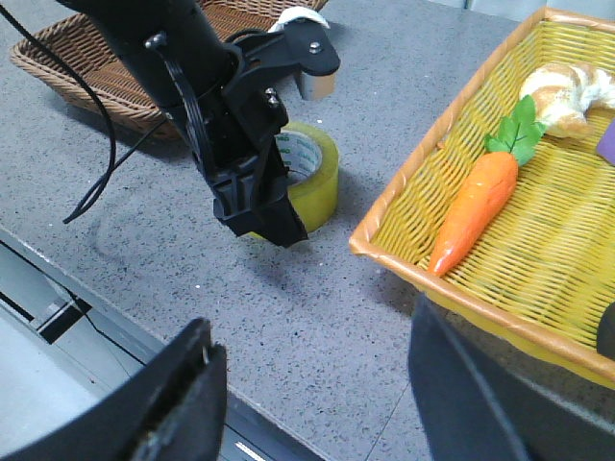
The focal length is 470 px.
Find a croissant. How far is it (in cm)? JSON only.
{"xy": [564, 90], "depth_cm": 44.1}
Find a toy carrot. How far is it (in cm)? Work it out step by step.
Pixel: (487, 187)
Edge pixels: (467, 177), (507, 199)
Span in the image = √((507 - 467)² + (199 - 177)²) = 46 px
Real span ≈ 3.7 cm
Distance = focal length × real span / span in the image = 470 × 3.7 / 46 = 37.8 cm
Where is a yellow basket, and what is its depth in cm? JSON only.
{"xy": [534, 283], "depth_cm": 36.2}
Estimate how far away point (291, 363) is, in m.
0.334
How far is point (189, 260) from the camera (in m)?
0.401
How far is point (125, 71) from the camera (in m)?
0.591
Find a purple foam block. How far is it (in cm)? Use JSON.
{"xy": [605, 148], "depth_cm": 43.8}
